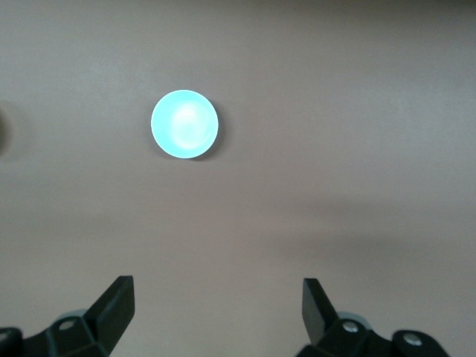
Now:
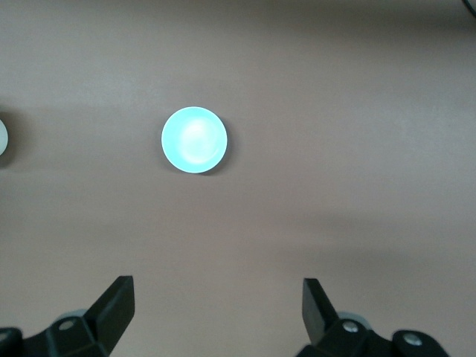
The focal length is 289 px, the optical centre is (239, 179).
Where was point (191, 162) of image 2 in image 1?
[182, 147]
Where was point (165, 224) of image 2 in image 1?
[158, 211]
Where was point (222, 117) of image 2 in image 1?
[212, 100]
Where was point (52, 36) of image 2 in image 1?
[33, 19]
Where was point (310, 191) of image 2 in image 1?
[304, 174]
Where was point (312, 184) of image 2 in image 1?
[306, 168]
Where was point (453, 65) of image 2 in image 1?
[451, 41]
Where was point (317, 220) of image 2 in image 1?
[311, 204]
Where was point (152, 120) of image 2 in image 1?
[141, 105]
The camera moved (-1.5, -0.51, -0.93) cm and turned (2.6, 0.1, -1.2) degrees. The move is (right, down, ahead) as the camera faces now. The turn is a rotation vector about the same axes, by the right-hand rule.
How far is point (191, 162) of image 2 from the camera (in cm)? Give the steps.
Match in image 1: (182, 147)
Lens distortion: small
Without the rotation = (182, 147) rotated by (-2.6, -0.1, 1.2) degrees = (182, 159)
Disparity in x = 182 - 191 = -9 px, too small to triangulate
Depth by eye: about 55.8 cm
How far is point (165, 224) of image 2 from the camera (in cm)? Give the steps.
Match in image 1: (158, 211)
Lens distortion: small
Without the rotation = (158, 211) rotated by (-2.6, -0.1, 1.2) degrees = (156, 223)
Disparity in x = 156 - 165 = -9 px, too small to triangulate
Depth by eye: about 58.4 cm
